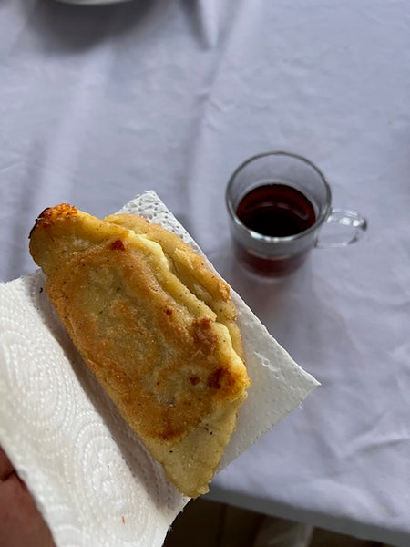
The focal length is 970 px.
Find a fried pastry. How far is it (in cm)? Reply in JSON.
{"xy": [148, 333], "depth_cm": 47.0}
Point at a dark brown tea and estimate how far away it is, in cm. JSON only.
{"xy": [274, 223], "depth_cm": 56.3}
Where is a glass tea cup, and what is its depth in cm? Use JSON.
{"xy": [282, 213], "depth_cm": 56.7}
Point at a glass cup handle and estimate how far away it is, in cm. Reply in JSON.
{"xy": [343, 222], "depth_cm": 56.9}
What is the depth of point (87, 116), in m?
0.63
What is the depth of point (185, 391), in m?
0.46
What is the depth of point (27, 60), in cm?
64.9
